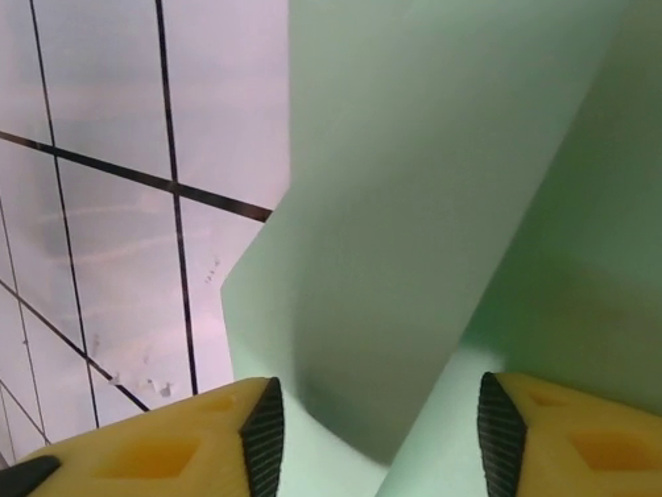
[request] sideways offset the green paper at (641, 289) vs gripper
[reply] 1.5 inches right.
